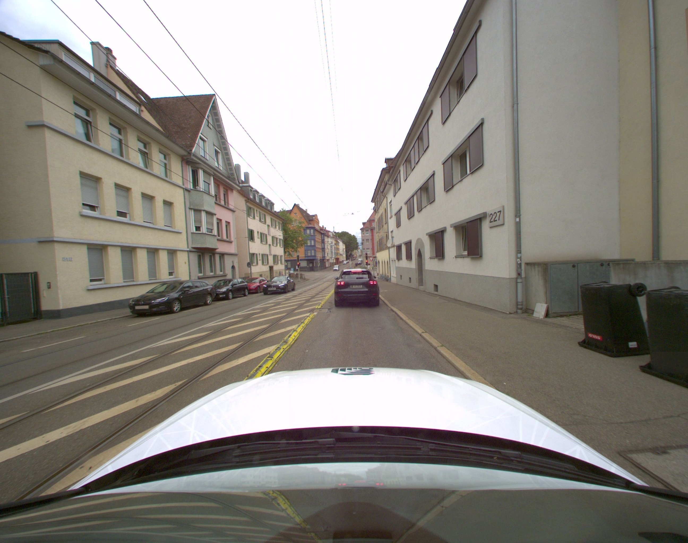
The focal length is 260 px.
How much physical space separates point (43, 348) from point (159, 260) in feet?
36.4

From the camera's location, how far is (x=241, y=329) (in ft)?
24.3

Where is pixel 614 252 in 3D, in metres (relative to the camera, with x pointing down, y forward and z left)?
(-0.47, 7.05, -7.27)

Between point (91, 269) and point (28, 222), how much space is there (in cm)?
269

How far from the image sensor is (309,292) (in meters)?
22.1

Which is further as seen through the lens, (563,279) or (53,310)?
(53,310)

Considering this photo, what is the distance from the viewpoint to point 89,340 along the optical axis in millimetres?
7033

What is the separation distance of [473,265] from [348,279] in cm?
472

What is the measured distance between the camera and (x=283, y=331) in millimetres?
6891

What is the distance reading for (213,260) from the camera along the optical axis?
22992mm

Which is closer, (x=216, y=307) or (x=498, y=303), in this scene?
(x=498, y=303)

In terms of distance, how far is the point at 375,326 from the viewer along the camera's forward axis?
23.6ft

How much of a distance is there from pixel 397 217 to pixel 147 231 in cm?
1777

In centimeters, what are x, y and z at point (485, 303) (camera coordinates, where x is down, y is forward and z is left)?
(107, 832, -440)

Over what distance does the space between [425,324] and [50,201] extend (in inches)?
599

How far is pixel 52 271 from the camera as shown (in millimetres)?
10554

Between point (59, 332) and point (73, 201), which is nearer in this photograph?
point (59, 332)

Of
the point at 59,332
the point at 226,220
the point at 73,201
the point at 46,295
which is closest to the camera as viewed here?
the point at 59,332

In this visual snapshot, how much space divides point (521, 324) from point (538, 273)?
153cm

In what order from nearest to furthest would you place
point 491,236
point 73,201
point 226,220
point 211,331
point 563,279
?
1. point 563,279
2. point 211,331
3. point 491,236
4. point 73,201
5. point 226,220

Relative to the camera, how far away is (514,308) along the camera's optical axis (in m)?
7.10

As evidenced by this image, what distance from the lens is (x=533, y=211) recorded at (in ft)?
23.1

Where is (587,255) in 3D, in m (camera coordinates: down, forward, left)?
(-0.39, 7.05, -6.54)
